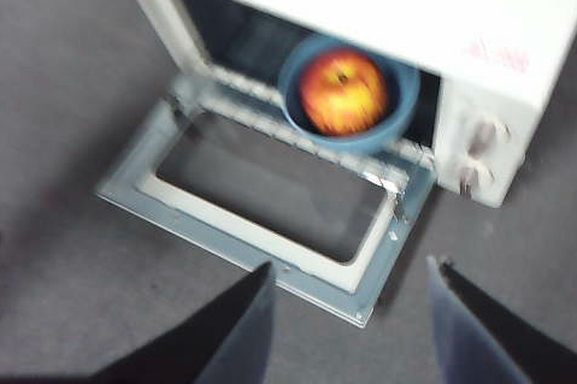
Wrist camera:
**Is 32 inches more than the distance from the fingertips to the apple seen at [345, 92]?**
Yes

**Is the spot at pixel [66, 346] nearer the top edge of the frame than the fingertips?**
No

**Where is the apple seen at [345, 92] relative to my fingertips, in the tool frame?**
0.4 inches to the left, then 1.1 inches down, then 12.8 inches forward

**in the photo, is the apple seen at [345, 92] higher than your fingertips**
Yes

